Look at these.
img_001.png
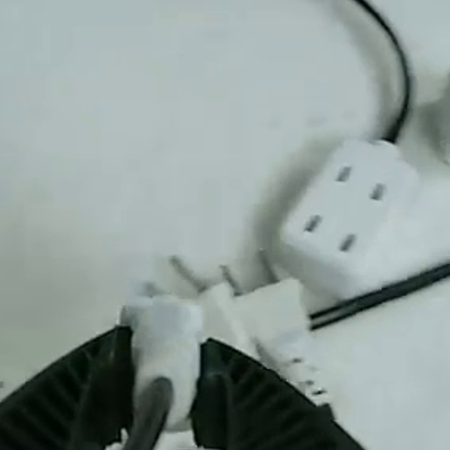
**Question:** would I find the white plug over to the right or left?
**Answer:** right

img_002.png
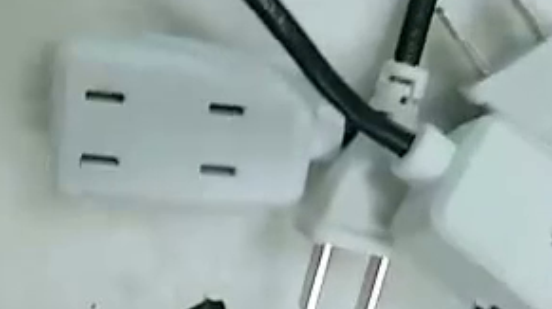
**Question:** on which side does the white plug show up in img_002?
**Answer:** left

